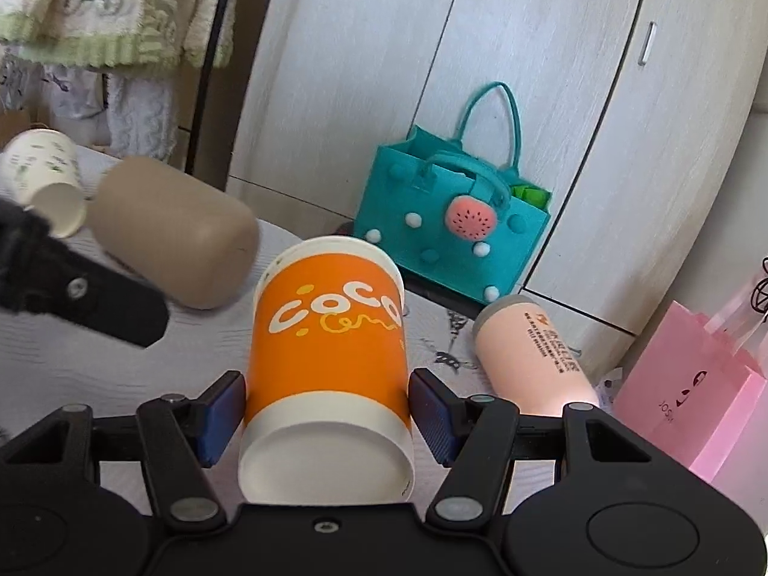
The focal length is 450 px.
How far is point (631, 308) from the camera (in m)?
0.850
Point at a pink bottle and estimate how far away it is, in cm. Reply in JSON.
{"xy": [528, 363], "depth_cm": 26.1}
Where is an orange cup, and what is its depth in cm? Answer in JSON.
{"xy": [327, 436], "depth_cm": 10.9}
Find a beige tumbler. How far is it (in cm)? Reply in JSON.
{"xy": [167, 224], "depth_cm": 25.8}
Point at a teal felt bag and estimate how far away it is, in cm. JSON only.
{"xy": [461, 221], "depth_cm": 65.7}
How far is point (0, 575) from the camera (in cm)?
3.5
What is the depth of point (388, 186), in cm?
69.6
